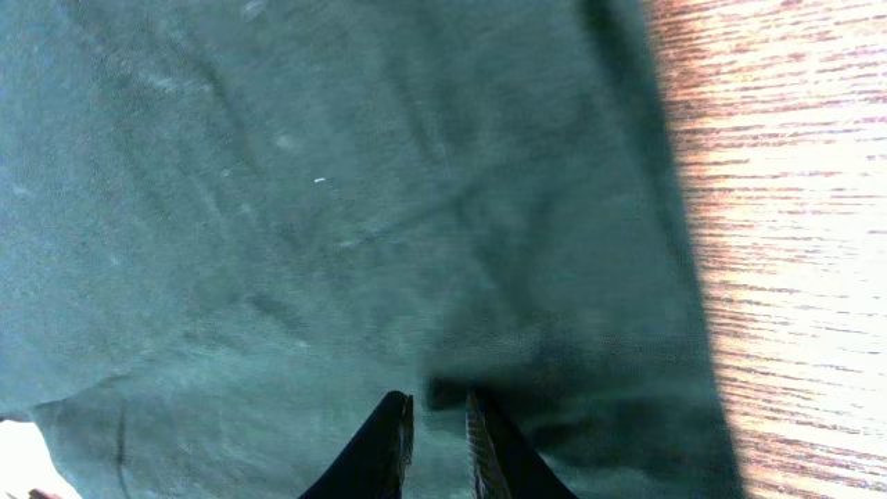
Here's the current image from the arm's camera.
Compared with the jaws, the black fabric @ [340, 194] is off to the left.
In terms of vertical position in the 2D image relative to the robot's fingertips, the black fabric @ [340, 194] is further up.
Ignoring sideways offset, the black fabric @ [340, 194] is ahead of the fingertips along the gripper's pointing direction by 26mm.
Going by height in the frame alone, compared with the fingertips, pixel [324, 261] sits higher.
